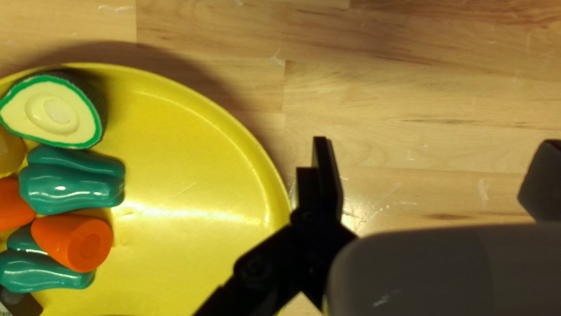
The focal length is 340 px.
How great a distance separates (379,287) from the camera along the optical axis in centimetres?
6.6

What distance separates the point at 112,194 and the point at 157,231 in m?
0.04

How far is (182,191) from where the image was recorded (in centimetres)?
24.7

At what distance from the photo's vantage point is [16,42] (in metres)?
0.22

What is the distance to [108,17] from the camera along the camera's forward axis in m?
0.22

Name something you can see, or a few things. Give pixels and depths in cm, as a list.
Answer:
- plate [191, 247]: 25.9 cm

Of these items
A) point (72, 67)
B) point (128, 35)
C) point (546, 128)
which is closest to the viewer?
point (72, 67)

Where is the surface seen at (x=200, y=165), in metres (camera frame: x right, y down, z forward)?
(-0.056, 0.005, 0.242)

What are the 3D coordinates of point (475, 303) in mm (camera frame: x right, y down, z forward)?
(35, 26, 61)

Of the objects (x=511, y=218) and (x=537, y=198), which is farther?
(x=511, y=218)

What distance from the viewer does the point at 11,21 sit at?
0.21 meters

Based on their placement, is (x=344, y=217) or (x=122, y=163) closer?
(x=122, y=163)

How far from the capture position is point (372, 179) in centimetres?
25.9

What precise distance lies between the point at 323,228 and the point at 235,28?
167 millimetres

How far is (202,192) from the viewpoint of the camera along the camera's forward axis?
0.25 m

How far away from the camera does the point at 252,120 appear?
24.0 cm

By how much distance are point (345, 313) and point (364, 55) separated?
7.93 inches

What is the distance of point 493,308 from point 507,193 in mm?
253
